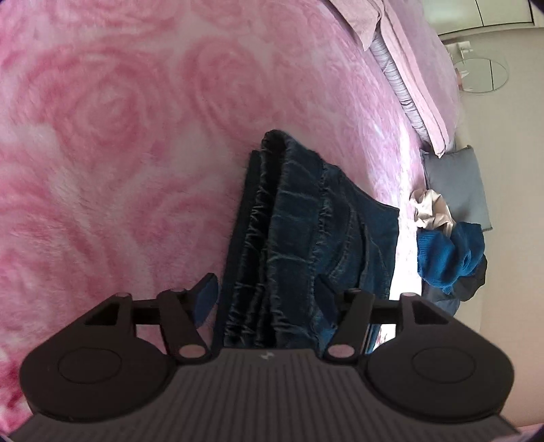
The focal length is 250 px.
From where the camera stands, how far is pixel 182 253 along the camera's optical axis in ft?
0.511

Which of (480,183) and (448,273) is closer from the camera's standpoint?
(448,273)

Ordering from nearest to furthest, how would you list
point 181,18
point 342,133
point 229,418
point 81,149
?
point 229,418 → point 81,149 → point 181,18 → point 342,133

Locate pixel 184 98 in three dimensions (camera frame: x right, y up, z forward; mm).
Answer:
(-60, 91, 165)

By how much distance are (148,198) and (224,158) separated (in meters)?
0.070

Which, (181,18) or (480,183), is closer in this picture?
(181,18)

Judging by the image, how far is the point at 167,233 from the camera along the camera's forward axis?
14.9cm

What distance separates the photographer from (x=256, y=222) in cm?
18.7

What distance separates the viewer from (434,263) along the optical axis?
0.683 meters

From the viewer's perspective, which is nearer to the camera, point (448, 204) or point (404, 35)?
point (404, 35)

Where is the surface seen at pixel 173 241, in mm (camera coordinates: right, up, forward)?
(-58, -12, 152)

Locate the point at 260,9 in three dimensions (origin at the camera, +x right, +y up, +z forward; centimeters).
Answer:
(-0.8, 27.8, 24.7)

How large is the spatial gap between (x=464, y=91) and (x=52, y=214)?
7.312ft

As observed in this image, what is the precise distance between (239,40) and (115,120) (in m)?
0.168

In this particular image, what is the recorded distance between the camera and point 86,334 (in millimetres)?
57

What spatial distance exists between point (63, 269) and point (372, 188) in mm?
468

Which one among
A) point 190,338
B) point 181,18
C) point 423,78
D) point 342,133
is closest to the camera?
point 190,338

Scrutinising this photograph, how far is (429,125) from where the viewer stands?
0.762 metres

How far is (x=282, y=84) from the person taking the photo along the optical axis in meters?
0.262

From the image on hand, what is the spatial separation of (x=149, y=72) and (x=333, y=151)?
260 millimetres

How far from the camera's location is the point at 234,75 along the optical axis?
0.674 feet

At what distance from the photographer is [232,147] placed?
7.70 inches

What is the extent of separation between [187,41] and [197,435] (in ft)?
0.787
